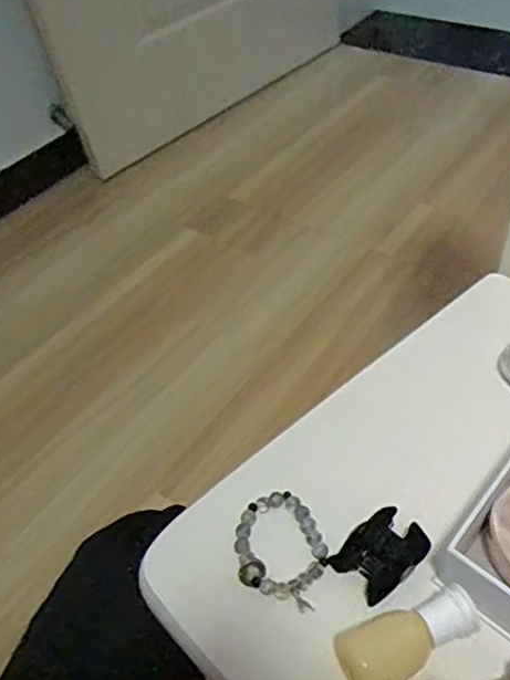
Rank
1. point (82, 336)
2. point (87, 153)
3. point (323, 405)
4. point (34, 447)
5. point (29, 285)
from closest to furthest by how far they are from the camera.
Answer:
point (323, 405)
point (34, 447)
point (82, 336)
point (29, 285)
point (87, 153)

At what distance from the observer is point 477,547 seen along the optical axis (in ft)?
1.203

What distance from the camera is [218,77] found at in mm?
1713

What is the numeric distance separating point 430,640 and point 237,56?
67.54 inches

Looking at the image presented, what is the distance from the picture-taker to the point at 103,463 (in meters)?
0.938

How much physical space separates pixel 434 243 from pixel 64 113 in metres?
0.782

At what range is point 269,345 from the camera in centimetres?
103.7

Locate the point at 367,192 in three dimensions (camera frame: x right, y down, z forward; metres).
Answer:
(0.229, -0.299, 1.242)

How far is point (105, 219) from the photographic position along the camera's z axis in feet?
4.393

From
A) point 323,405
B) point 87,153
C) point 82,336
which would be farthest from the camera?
point 87,153

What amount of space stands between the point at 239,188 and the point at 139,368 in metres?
0.499

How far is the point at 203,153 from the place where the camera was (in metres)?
1.425

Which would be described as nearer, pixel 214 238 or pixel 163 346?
pixel 163 346

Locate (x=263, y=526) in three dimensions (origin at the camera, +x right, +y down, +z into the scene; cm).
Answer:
(0.6, 11.6, 39.7)

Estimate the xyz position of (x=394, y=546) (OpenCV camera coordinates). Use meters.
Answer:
(0.082, 0.122, 0.369)

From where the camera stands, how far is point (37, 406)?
1044mm

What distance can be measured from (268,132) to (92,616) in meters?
1.214

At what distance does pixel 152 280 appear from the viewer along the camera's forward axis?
47.27 inches

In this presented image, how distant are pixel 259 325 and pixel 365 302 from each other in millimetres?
197

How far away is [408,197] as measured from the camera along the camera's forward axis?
4.038ft

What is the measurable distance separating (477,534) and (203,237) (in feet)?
3.176

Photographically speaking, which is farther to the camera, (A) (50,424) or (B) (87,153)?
(B) (87,153)

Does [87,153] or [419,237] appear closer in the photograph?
[419,237]
